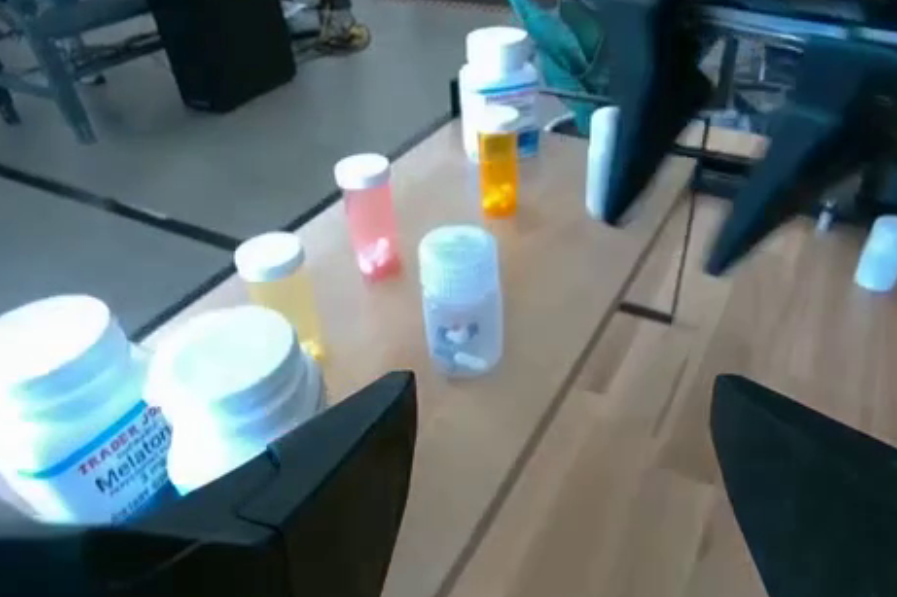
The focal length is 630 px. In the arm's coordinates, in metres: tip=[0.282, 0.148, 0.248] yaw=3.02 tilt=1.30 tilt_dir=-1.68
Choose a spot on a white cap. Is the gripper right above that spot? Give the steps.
White cap: at (271, 251)
Spot straight below the gripper: below the picture
Offset right in the picture ≈ -0.113 m
Offset up in the picture ≈ 0.138 m
Picture right, in the arm's axes = (cos(yaw), sin(yaw)) = (cos(3.02), sin(3.02)) = (-0.993, 0.121)
Picture up, in the arm's axes = (-sin(yaw), cos(yaw)) = (-0.121, -0.993)
Move = offset right · picture right + offset up · picture up = -0.113 · (-0.993, 0.121) + 0.138 · (-0.121, -0.993) = (0.096, -0.151) m
Target = tip + move = (0.282, 0.148) + (0.096, -0.151) = (0.378, -0.003) m
Distance to move = √(0.096² + (-0.151)²) = 0.179 m
Lined up (within 0.02 m)? 0.179 ≥ 0.02, so no
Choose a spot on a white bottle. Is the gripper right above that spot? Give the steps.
White bottle: at (501, 76)
Spot straight below the gripper: below the picture
Offset right in the picture ≈ -0.025 m
Offset up in the picture ≈ 0.343 m
Picture right, in the arm's axes = (cos(yaw), sin(yaw)) = (cos(3.02), sin(3.02)) = (-0.993, 0.121)
Picture up, in the arm's axes = (-sin(yaw), cos(yaw)) = (-0.121, -0.993)
Move = offset right · picture right + offset up · picture up = -0.025 · (-0.993, 0.121) + 0.343 · (-0.121, -0.993) = (-0.017, -0.344) m
Target = tip + move = (0.282, 0.148) + (-0.017, -0.344) = (0.265, -0.196) m
Distance to move = √((-0.017)² + (-0.344)²) = 0.344 m
Lined up (within 0.02 m)? 0.344 ≥ 0.02, so no
